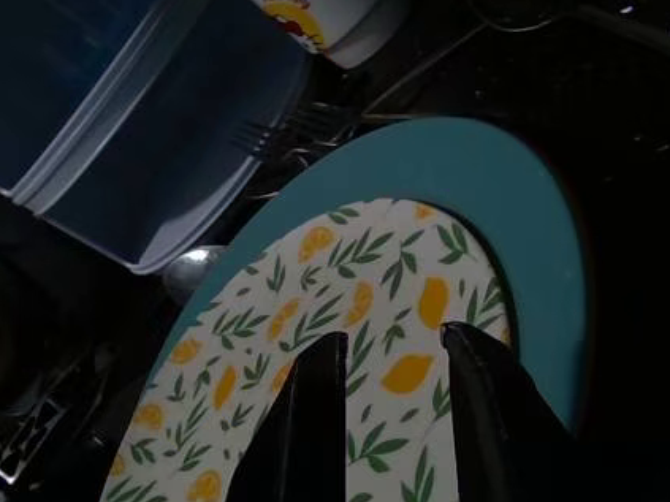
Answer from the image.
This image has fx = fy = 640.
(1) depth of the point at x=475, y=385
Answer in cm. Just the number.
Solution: 8.7
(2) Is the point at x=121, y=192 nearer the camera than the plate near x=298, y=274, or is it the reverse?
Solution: plate near x=298, y=274
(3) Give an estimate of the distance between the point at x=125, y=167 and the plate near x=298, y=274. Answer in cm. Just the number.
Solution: 19.2
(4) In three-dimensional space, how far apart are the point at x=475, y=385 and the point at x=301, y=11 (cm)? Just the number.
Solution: 34.2
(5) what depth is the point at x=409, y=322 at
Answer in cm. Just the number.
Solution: 19.9
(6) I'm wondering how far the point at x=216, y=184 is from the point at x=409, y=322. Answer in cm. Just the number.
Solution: 25.3
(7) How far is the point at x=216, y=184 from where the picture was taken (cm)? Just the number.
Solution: 42.2
